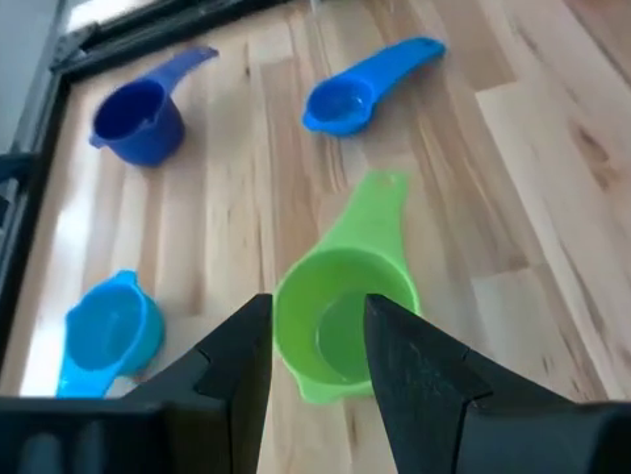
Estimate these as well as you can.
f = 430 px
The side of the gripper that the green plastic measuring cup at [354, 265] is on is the right.
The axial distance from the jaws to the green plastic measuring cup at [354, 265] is 132 mm.
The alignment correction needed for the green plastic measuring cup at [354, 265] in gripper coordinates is 29 mm right and 43 mm down.
